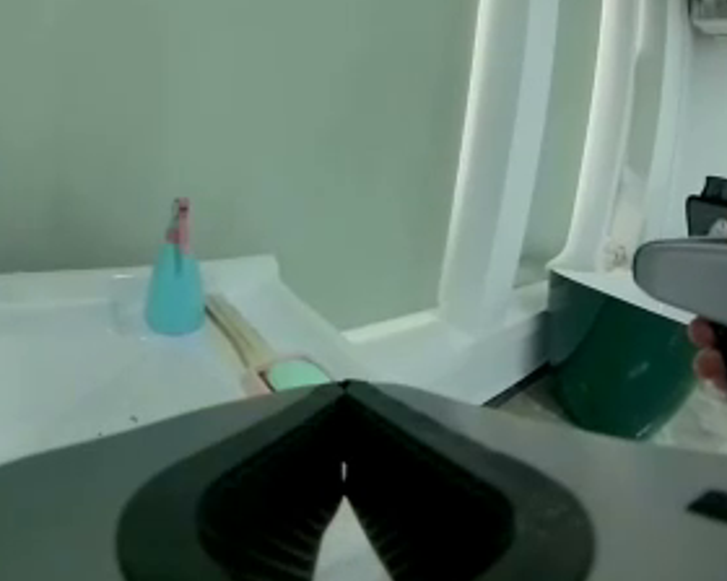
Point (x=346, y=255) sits 42.7 inches from the camera.
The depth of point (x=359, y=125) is 36.6 inches.
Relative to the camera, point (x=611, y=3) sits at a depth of 56.1 inches.
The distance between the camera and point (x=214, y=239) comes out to 32.5 inches.
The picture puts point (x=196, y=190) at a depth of 29.6 inches.
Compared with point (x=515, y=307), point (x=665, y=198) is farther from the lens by 45.9 inches.
